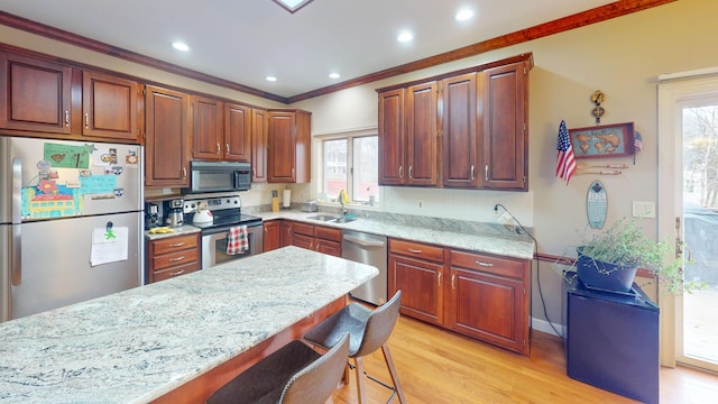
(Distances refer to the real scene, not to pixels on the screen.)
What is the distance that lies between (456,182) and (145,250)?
3.10m

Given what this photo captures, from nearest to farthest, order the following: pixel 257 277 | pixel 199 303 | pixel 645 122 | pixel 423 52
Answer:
pixel 199 303 → pixel 257 277 → pixel 645 122 → pixel 423 52

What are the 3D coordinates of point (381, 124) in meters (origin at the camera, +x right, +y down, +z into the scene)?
(0.26, -0.90, 3.26)

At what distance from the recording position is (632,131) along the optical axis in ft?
7.24

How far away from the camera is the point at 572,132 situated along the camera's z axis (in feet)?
7.98

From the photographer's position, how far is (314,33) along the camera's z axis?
8.61 feet

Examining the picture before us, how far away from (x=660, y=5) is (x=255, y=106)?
4.20 metres

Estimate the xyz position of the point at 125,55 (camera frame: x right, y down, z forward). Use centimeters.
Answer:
(-244, -153, 296)

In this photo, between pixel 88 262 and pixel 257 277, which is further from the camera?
pixel 88 262

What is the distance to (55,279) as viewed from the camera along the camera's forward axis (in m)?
2.21

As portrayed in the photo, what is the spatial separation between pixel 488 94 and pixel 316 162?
8.76 ft

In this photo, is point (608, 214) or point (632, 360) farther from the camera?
point (608, 214)

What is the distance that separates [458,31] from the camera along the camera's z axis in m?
2.60

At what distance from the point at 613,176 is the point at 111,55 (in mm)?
4831

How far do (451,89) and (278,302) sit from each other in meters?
2.49

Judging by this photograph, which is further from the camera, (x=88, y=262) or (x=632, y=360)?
(x=88, y=262)

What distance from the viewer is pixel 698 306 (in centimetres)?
217

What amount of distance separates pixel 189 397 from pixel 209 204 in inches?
122

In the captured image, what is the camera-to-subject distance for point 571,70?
2455mm

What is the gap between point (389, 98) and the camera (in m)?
3.20

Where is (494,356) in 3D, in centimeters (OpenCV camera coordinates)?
(111, 127, 232)

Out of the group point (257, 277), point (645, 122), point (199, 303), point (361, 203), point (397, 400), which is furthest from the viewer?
point (361, 203)

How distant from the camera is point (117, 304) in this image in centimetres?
124
